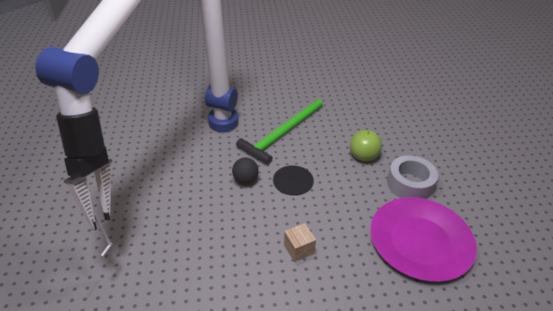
the hammer at pixel 276,134 compared to the plate at pixel 423,239, nearer	plate
far object the block at pixel 299,242 vs the coaster at pixel 293,180	coaster
measured depth of point 458,268 (mm)	943
measured depth of point 543,149 (mm)	1251
point 297,259 camera distance (mm)	965
